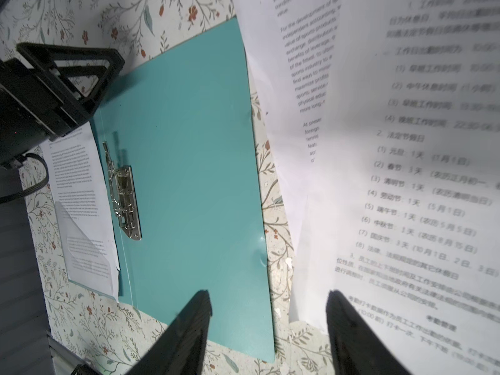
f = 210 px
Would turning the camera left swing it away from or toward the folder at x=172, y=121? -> toward
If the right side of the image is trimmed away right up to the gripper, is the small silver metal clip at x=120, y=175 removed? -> no
